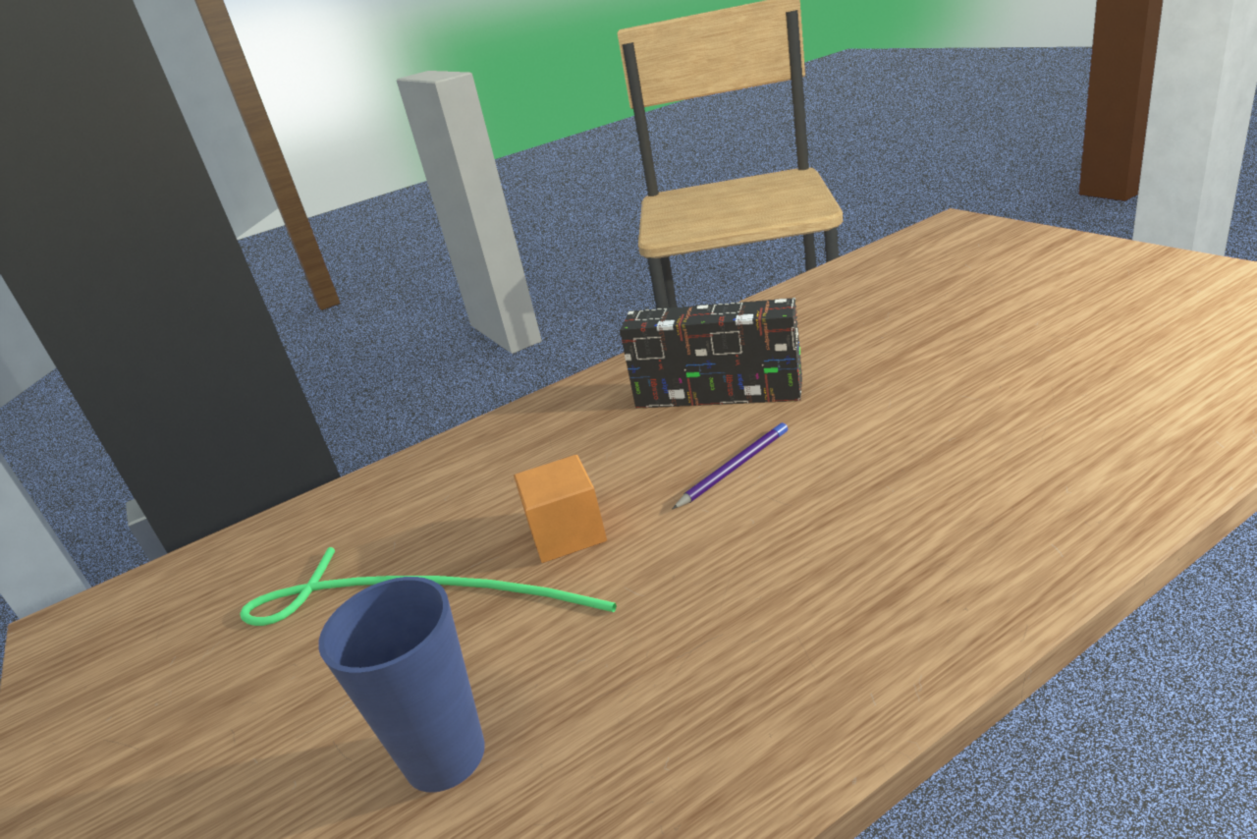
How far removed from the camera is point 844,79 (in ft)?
17.489

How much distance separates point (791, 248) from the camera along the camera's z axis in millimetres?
2892

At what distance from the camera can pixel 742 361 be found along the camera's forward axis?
76.1 cm

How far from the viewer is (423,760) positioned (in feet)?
1.494

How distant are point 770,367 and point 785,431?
0.225ft

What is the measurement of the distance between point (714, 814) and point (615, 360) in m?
0.563

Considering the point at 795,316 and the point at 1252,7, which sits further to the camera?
the point at 1252,7

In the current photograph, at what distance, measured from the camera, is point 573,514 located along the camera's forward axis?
0.621 m

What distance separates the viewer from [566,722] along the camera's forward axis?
499 mm

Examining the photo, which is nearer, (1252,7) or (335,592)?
(335,592)

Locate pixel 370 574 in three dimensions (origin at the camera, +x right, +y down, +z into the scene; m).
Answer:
(-0.208, 0.125, 0.663)

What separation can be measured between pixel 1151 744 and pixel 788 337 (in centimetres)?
81.9

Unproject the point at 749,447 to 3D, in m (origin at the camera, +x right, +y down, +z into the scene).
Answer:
(0.104, 0.024, 0.702)

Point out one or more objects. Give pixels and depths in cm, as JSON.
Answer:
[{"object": "block", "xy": [561, 508], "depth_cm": 61.6}]

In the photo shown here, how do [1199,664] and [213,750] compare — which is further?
[1199,664]

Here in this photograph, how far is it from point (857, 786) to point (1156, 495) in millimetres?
320

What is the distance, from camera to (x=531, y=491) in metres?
0.625

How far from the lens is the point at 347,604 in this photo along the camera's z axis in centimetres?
45.8
